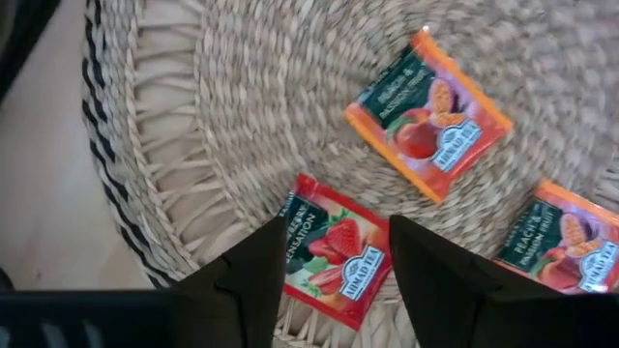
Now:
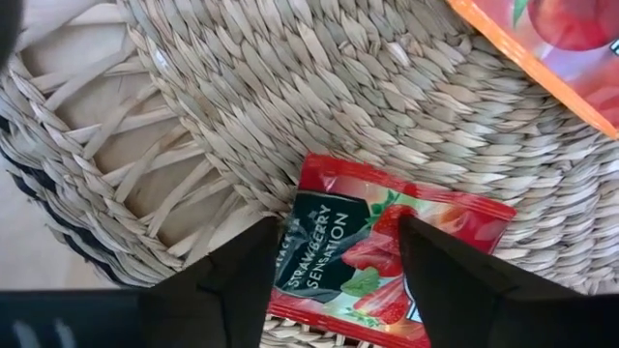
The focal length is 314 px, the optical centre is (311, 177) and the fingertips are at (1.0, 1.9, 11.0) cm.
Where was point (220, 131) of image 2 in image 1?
[233, 177]
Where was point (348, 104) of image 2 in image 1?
[306, 171]
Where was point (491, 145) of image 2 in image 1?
[382, 203]
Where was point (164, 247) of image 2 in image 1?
[182, 244]
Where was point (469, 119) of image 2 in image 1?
[370, 187]
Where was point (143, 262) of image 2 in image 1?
[167, 252]
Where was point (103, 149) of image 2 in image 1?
[163, 177]
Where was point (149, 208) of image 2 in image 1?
[179, 217]
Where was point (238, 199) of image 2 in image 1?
[235, 219]
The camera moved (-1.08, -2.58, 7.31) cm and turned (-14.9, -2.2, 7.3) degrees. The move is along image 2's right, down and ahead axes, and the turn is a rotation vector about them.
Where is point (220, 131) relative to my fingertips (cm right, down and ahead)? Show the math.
In image 1: (233, 177)
Lens distortion: small
Without the rotation = (233, 177) rotated by (14.9, 2.2, -7.3) degrees = (239, 104)
Disparity in y = 104 − 131 = -27 px
Pixels from centre = 104 − 177 = -73 px
Depth = (focal length × move down − pixels from centre × move ahead) ÷ disparity = (314 × (-2.58) − (-73) × 7.31) ÷ (-27) = (-810.12 − (-533.63)) ÷ (-27) = -276.49 ÷ (-27) = 10.2 cm
Right of the camera = (x − centre x) × depth ÷ focal length = (220 − 311) × 10.2 ÷ 314 = -3.0 cm
Down from the camera = (y − centre y) × depth ÷ focal length = (131 − 177) × 10.2 ÷ 314 = -1.5 cm
From the fingertips = (right, down, depth) − fingertips = (-3.0, -1.5, 10.2) − (1.0, 1.9, 11.0) = (-4.0, -3.4, -0.8) cm
Would the fingertips close on that exact spot? no
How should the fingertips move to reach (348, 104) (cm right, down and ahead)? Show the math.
In image 1: (306, 171)
Lens distortion: small
Without the rotation = (306, 171) rotated by (14.9, 2.2, -7.3) degrees = (312, 87)
Disparity in x = 312 − 348 = -36 px
Pixels from centre = 312 − 311 = 1 px
Depth = (focal length × move right − pixels from centre × move ahead) ÷ disparity = (314 × (-1.08) − 1 × 7.31) ÷ (-36) = (-339.12 − 7.31) ÷ (-36) = -346.43 ÷ (-36) = 9.6 cm
Right of the camera = (x − centre x) × depth ÷ focal length = (348 − 311) × 9.6 ÷ 314 = 1.1 cm
Down from the camera = (y − centre y) × depth ÷ focal length = (104 − 177) × 9.6 ÷ 314 = -2.2 cm
From the fingertips = (right, down, depth) − fingertips = (1.1, -2.2, 9.6) − (1.0, 1.9, 11.0) = (0.1, -4.1, -1.4) cm
Would the fingertips close on that exact spot? no
